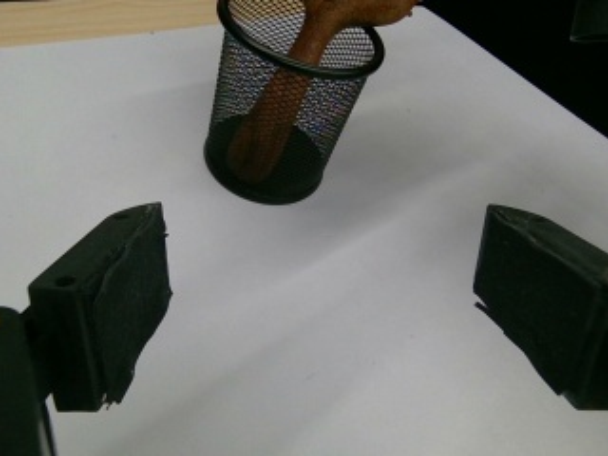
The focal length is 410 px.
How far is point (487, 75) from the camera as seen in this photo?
492mm

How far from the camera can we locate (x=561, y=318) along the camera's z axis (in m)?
0.075

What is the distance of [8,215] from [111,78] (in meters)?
0.137

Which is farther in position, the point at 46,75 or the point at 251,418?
the point at 46,75

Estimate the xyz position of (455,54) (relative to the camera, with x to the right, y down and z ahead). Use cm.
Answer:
(18.4, -21.2, 50.4)

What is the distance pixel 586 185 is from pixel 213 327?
0.381 m

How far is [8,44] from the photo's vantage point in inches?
12.49

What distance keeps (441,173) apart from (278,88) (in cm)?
18.7

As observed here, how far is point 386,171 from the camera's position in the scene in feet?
1.053

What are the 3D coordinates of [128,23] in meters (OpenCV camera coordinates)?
(-0.164, -0.190, 0.379)

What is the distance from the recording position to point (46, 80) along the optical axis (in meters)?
0.278

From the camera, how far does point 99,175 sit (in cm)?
24.1

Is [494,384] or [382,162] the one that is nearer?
[494,384]

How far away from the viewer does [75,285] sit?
0.065m

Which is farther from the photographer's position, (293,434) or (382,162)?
(382,162)

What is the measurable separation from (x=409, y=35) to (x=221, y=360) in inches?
17.94

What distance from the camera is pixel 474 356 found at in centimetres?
23.8

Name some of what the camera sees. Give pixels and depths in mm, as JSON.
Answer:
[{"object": "cup", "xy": [293, 133], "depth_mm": 224}, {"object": "brush handle", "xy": [278, 105], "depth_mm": 209}]
